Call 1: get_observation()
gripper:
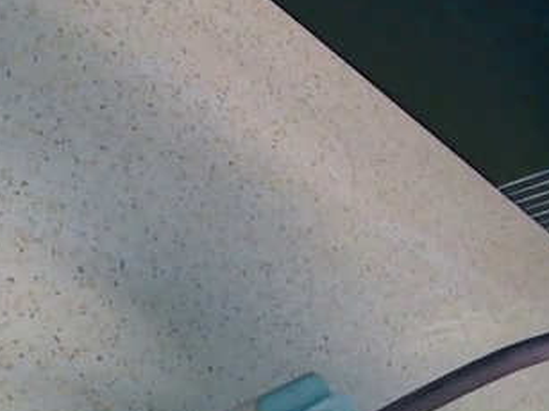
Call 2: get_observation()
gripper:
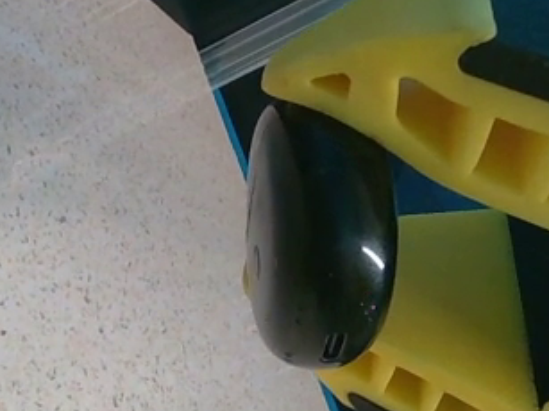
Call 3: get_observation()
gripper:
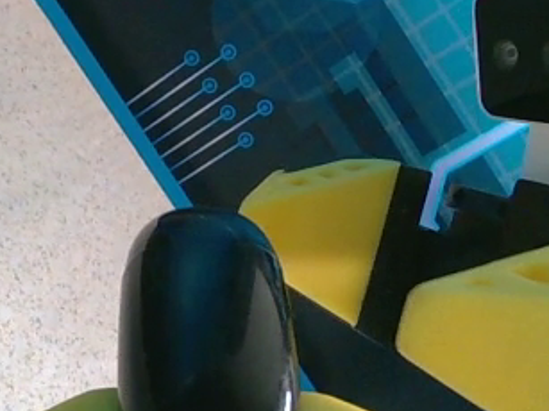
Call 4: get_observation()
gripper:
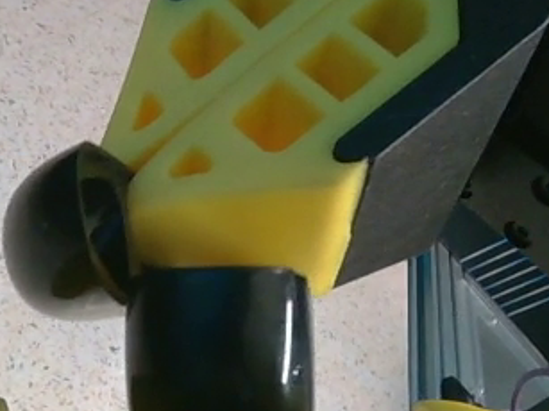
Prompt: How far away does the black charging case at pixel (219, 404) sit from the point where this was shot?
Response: 87 millimetres

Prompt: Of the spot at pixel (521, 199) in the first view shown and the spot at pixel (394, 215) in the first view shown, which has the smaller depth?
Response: the spot at pixel (394, 215) in the first view shown

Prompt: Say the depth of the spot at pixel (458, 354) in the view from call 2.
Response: 141 millimetres

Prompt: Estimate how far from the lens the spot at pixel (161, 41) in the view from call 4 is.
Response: 111 millimetres

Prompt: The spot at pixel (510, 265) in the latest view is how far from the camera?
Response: 888 millimetres

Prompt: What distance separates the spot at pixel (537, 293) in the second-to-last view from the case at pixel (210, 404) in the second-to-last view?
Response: 93 millimetres

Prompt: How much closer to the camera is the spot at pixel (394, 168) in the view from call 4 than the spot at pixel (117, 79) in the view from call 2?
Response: 412 millimetres

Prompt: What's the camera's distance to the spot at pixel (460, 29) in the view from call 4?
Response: 102 millimetres

